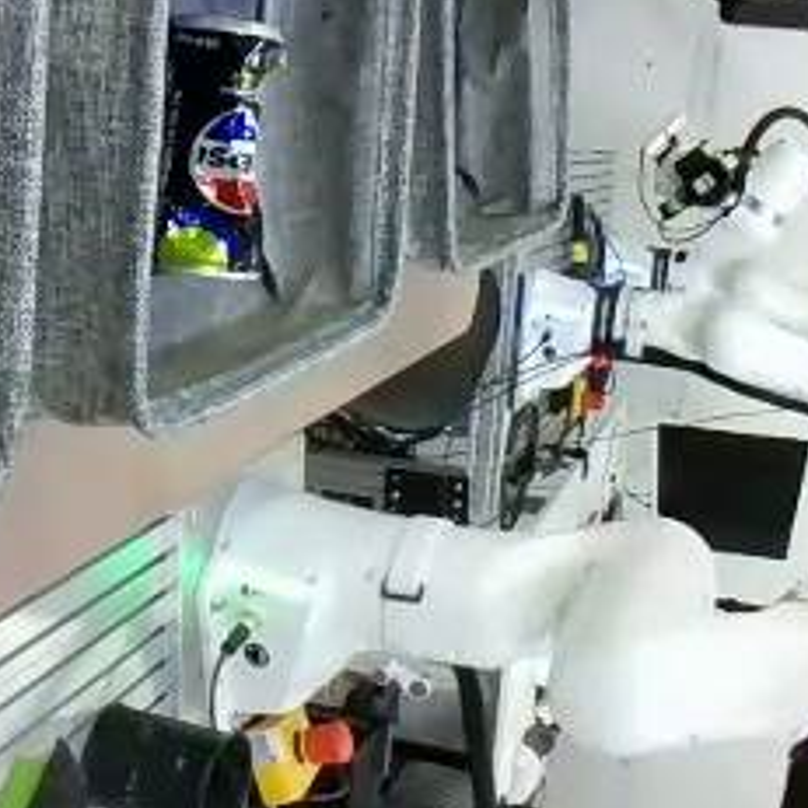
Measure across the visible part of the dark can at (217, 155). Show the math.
Physical size ≈ 10.9 cm
Edges: (210, 273), (227, 19)
Apparent size = √((227 − 210)² + (273 − 19)²) = 255 px
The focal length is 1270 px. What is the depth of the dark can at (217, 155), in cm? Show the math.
Depth = focal length × physical size ÷ apparent size = 1270 × 10.9 ÷ 255 = 54.3 cm
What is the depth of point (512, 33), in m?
0.93
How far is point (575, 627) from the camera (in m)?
0.89
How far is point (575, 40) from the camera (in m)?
3.45
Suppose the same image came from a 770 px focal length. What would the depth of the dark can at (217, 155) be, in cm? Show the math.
Depth = focal length × physical size ÷ apparent size = 770 × 10.9 ÷ 255 = 32.9 cm
